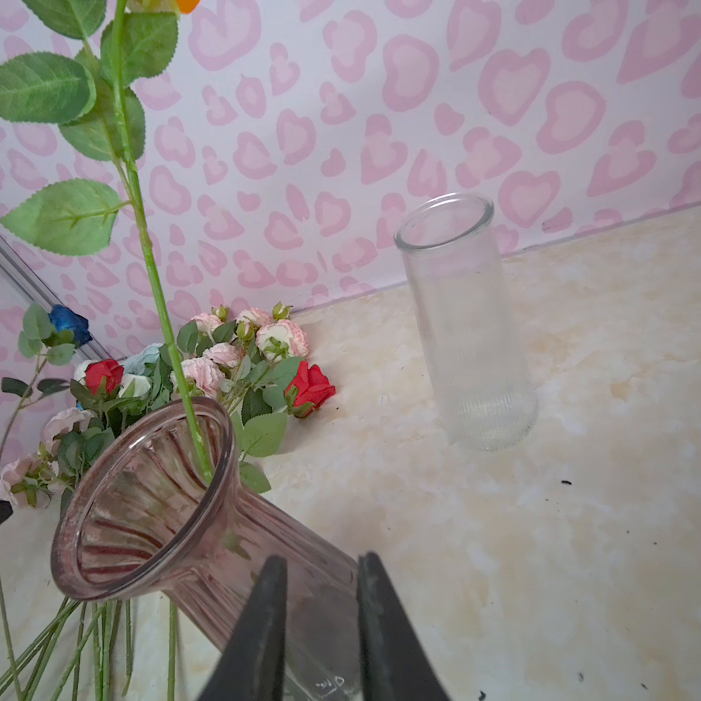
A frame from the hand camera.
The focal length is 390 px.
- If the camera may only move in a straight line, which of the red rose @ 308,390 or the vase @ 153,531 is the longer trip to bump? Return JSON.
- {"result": "the red rose"}
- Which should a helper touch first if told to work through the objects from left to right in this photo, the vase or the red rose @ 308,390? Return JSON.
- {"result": "the vase"}
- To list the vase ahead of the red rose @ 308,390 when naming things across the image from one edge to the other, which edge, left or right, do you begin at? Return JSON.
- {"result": "left"}
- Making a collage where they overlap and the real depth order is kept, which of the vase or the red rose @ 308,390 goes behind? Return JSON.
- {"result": "the red rose"}
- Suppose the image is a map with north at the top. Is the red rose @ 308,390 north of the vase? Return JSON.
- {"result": "yes"}
